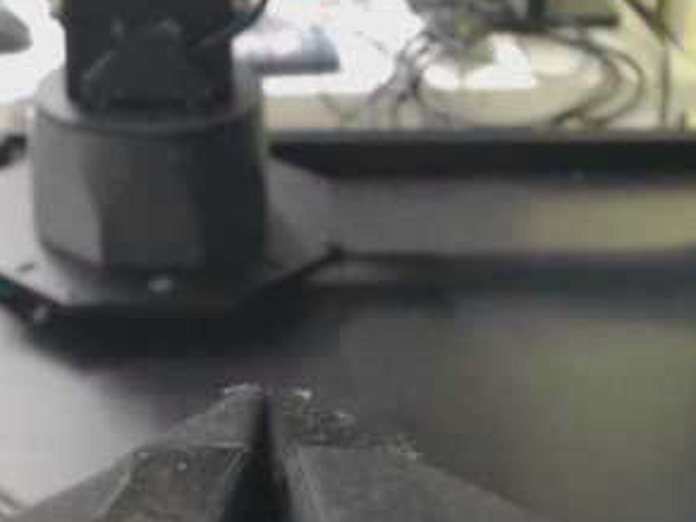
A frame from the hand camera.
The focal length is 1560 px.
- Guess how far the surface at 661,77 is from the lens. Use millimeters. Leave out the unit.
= 1152
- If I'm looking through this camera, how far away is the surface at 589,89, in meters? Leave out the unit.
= 1.116
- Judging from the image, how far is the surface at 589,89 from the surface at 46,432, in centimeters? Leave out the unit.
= 59.8
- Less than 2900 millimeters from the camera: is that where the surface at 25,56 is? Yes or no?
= yes
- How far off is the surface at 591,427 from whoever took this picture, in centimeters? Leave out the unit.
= 64.7
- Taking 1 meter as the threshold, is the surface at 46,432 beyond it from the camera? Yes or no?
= no
